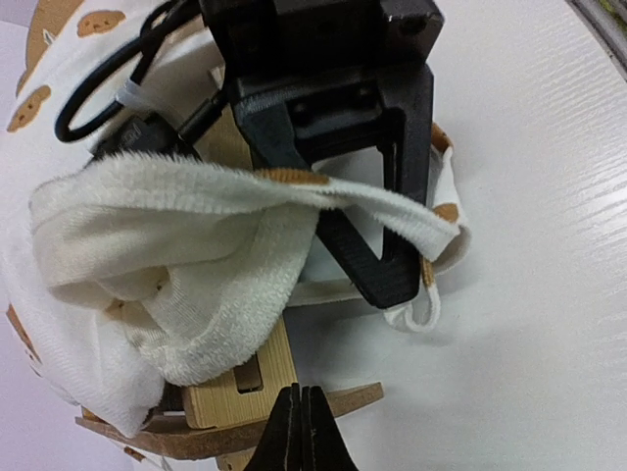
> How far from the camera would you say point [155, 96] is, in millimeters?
I'd estimate 110 millimeters.
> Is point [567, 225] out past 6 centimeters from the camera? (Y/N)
Y.
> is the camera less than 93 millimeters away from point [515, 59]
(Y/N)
N.
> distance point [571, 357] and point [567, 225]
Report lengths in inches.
It's about 2.2 inches.
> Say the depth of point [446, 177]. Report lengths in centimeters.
Close to 11.8 centimeters.
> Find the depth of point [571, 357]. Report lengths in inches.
About 3.9 inches.
